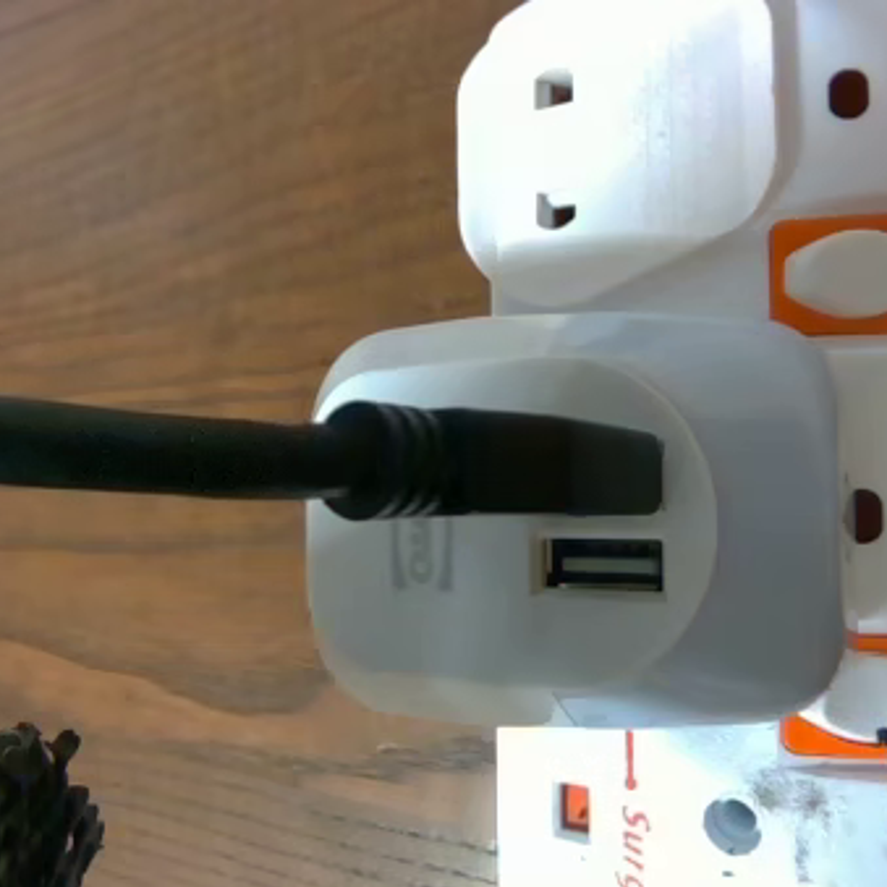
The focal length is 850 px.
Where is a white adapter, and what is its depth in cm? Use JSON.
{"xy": [655, 618], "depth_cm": 8.7}
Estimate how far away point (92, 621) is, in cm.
21.7
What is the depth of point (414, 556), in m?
0.101
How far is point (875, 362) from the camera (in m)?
0.109
